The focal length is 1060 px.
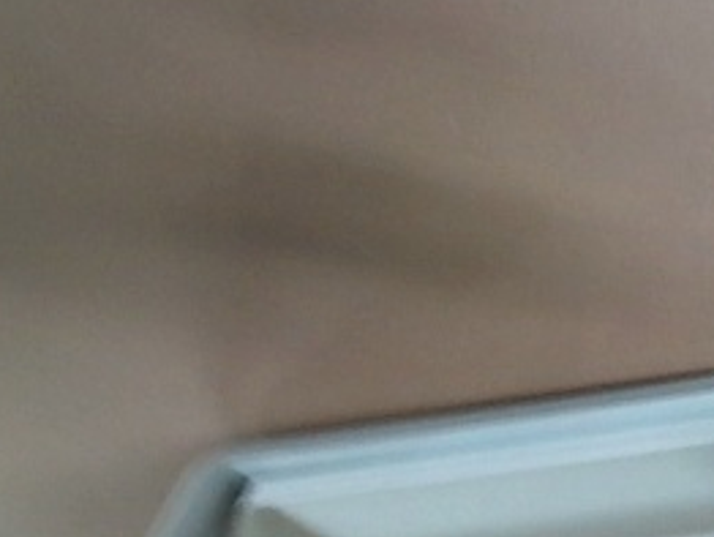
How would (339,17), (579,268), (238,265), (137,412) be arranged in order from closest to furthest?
(339,17) < (579,268) < (238,265) < (137,412)

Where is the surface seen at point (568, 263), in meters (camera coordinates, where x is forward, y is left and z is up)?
(0.325, -0.066, 0.002)

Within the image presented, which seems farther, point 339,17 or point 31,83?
point 31,83

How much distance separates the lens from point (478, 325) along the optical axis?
0.342 m

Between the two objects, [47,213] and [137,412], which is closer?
[47,213]

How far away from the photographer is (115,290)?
0.363 meters

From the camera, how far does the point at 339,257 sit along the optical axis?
34.0 cm

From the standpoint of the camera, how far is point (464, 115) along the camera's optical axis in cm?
30.8

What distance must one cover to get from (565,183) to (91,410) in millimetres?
190

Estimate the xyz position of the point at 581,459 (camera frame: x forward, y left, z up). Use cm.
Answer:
(33.2, -7.1, -6.0)

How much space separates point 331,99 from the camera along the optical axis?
1.032ft

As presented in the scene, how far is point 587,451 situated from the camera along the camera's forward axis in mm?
332

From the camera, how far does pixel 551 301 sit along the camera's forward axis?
0.332 metres

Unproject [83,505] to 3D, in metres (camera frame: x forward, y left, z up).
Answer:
(0.413, 0.101, -0.088)

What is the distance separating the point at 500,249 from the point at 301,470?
104 millimetres

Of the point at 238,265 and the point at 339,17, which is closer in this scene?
the point at 339,17

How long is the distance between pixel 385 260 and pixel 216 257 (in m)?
0.056

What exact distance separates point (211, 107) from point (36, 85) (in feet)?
0.181

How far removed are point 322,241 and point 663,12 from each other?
0.416 ft

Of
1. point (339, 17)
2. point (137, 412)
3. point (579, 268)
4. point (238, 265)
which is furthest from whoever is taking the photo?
point (137, 412)

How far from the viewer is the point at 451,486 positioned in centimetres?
34.2

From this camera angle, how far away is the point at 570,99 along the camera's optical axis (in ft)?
0.983

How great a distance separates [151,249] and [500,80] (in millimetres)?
128
